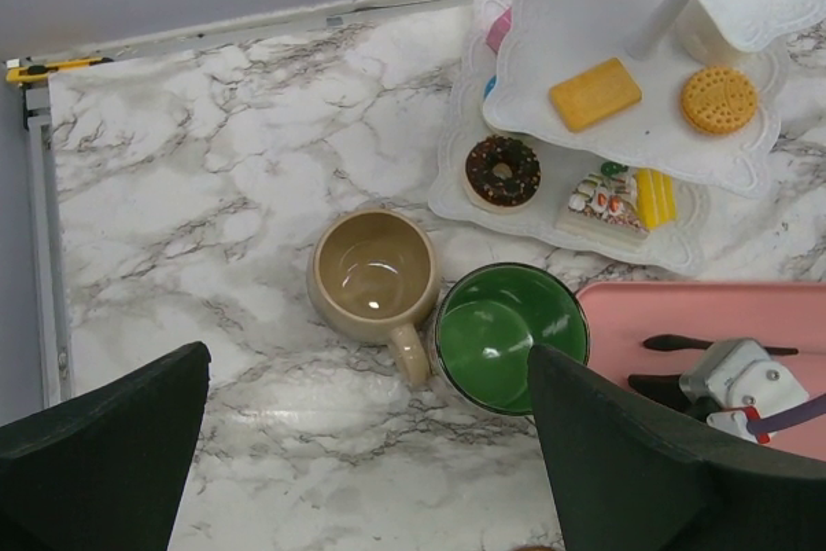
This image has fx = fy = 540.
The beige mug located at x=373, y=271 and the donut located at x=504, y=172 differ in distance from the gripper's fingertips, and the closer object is the beige mug.
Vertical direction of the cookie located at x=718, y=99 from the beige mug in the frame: up
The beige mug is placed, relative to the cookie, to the left in this shot.
